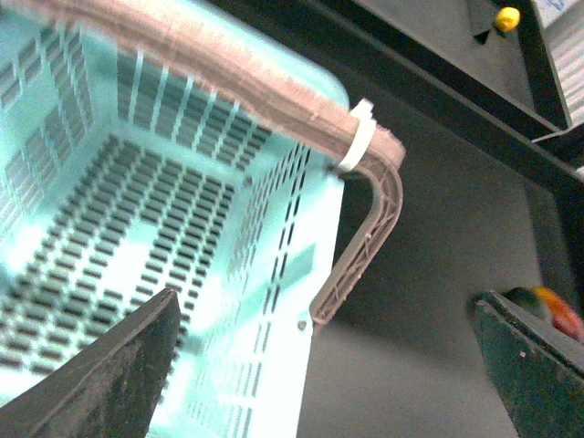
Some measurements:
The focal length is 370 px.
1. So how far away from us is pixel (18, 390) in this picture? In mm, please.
Approximately 310 mm.
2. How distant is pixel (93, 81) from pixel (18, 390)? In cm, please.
Around 30.0 cm, point to point.
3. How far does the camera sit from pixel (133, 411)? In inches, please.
That's 3.1 in.
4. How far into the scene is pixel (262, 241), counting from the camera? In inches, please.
Approximately 15.0 in.
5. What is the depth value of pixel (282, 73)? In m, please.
About 0.176 m.
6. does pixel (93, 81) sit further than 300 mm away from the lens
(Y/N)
Y
